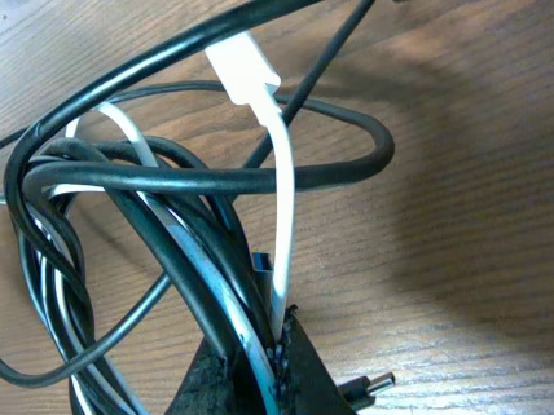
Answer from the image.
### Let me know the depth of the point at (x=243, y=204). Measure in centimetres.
20.6 centimetres

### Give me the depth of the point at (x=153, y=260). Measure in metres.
0.227 metres

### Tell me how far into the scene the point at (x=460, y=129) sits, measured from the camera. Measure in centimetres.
16.5 centimetres

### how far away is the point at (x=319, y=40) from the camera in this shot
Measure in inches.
8.0 inches

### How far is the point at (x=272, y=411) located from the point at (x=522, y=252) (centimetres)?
12.2 centimetres

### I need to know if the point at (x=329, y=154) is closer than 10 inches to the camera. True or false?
true

